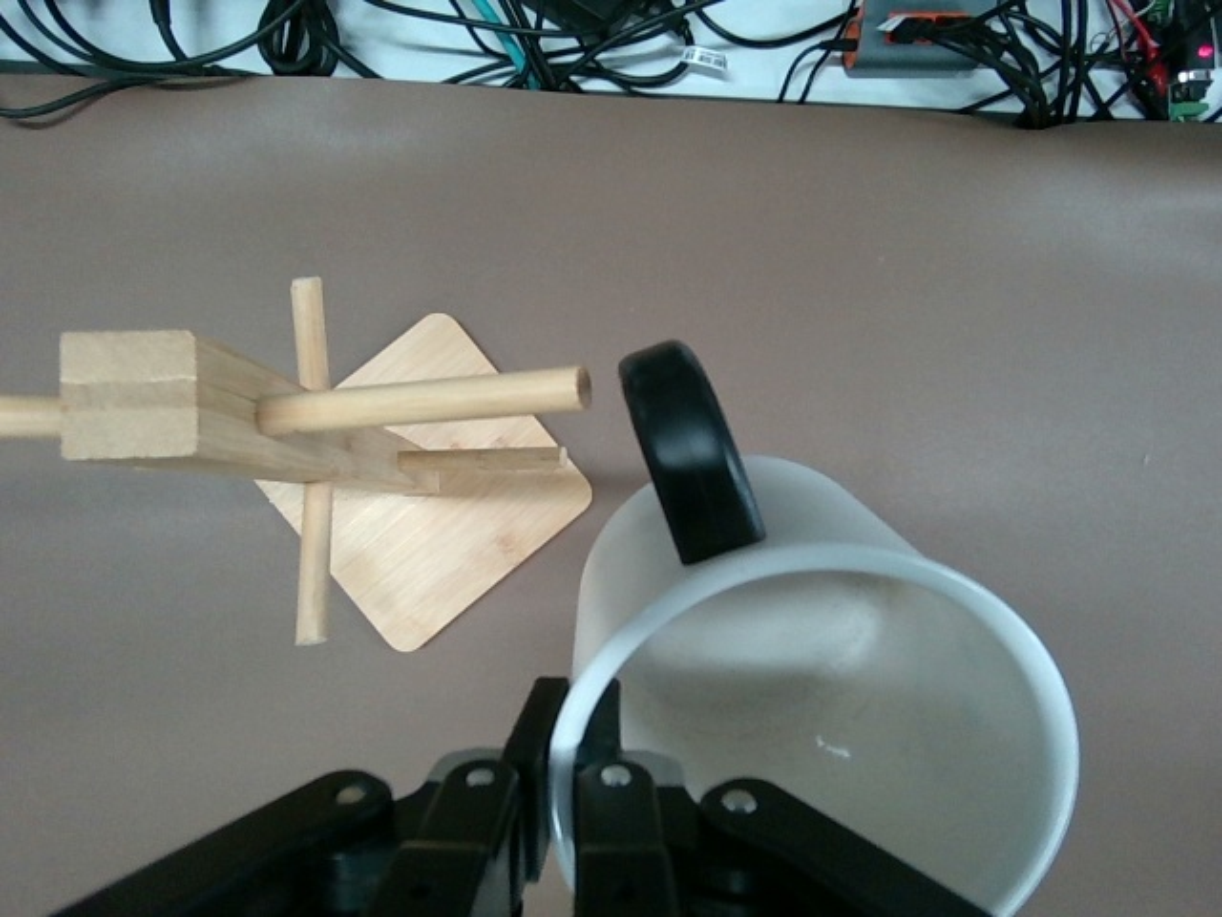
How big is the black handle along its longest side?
Around 40 mm long.

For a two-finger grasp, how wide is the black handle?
Best guess: 16 mm.

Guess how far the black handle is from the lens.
131 mm, roughly.

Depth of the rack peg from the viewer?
Its depth is about 162 mm.

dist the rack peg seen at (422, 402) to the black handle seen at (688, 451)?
roughly 64 mm

